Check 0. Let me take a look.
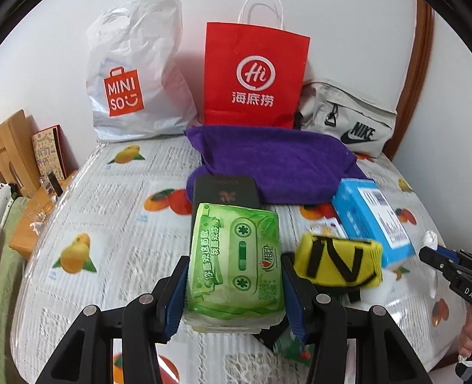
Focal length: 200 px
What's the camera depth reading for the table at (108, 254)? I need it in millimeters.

It's roughly 211 mm from the lens.

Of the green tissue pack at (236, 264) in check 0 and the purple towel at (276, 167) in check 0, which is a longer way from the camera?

The purple towel is further.

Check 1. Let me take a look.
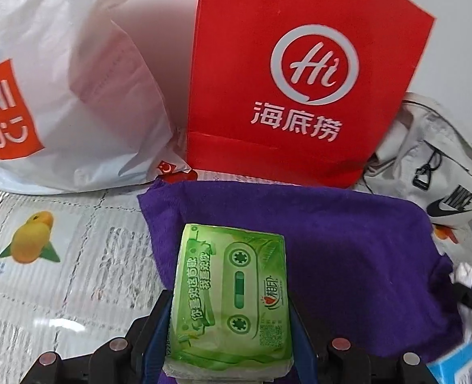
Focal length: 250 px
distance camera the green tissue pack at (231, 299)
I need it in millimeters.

About 103 mm.

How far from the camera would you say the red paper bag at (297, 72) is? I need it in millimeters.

It's roughly 214 mm from the lens.

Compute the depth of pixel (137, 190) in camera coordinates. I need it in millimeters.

Approximately 264 mm.

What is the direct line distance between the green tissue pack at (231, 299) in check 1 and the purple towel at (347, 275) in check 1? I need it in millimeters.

They're about 182 mm apart.

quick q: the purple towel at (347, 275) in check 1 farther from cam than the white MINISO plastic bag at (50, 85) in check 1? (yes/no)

yes

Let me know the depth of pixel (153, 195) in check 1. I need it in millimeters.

It's 213 mm away.

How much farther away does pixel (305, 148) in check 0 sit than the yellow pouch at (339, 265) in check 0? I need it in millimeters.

It's 281 mm deeper.

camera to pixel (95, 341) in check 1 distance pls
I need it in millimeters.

It's 148 mm away.

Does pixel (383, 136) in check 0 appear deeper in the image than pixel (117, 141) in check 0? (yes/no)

yes

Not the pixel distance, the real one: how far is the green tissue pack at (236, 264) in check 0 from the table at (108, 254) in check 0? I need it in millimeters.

roughly 203 mm

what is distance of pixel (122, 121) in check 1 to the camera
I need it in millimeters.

202 mm or so.

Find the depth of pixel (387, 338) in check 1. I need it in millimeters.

The depth is 185 mm.

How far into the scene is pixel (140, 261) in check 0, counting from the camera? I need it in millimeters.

That's 214 mm.

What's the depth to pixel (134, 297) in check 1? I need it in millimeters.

I'd estimate 182 mm.

